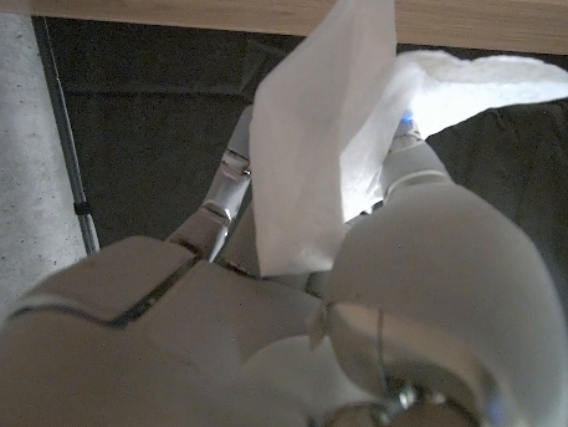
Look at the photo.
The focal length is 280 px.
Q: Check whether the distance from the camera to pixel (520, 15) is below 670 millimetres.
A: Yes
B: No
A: A
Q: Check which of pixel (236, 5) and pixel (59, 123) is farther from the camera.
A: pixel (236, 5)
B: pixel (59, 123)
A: B
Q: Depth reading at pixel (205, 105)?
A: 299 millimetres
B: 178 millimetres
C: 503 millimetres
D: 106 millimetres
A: C
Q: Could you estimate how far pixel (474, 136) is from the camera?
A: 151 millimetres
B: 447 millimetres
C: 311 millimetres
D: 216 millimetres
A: B
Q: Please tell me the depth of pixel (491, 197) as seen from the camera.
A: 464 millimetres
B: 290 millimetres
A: A
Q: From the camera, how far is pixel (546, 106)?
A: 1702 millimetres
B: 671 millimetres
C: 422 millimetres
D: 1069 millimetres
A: C
